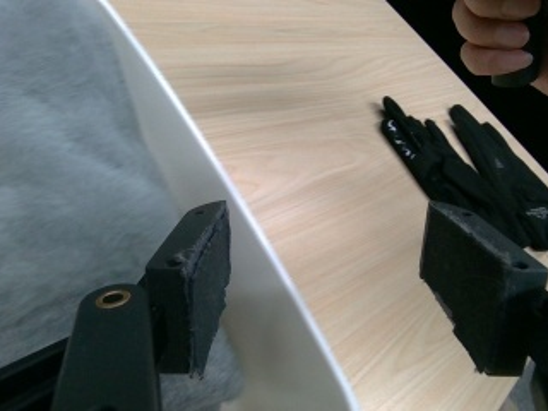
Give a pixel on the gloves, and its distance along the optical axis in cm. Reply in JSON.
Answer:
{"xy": [446, 168], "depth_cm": 39.0}

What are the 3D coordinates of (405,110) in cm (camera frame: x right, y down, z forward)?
(16.3, -11.8, 45.1)

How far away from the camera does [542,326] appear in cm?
6.6

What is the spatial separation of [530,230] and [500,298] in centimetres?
40.6

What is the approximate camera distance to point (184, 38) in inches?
14.13

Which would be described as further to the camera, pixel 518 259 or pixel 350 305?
pixel 350 305

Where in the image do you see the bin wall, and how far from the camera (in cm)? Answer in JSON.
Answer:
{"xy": [214, 172], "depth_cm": 16.3}

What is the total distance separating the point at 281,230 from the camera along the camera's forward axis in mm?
279

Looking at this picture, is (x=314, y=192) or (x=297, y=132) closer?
(x=314, y=192)

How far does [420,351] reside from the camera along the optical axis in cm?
26.6

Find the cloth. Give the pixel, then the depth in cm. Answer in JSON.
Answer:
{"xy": [35, 172], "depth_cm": 15.7}

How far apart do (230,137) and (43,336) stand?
0.207 metres

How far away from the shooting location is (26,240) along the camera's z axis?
0.147 m

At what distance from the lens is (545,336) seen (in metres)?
0.065

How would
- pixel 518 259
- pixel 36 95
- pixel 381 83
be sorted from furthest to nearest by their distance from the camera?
pixel 381 83
pixel 36 95
pixel 518 259

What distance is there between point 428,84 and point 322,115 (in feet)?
0.769

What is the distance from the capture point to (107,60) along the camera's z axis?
191 millimetres

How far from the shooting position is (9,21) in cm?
17.9

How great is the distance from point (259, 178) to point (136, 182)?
0.140 meters

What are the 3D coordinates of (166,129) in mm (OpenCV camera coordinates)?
(-52, -37, 182)
